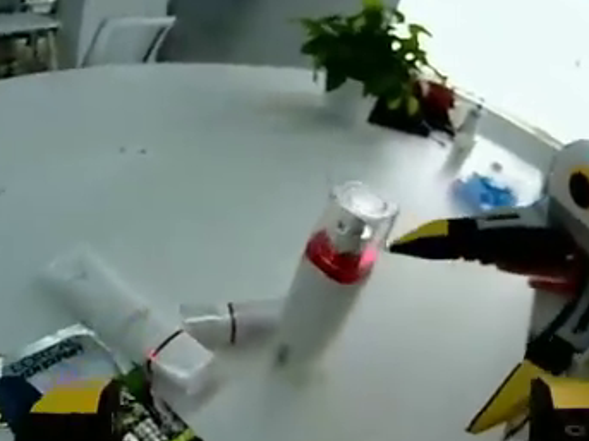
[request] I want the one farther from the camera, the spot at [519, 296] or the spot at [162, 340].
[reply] spot at [519, 296]
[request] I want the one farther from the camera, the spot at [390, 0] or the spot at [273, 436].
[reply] spot at [390, 0]
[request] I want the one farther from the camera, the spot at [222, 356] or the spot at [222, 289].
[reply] spot at [222, 289]
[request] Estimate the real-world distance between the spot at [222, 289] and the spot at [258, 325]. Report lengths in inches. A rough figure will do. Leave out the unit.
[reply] 3
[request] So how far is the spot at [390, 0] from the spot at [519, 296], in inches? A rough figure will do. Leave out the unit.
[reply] 86
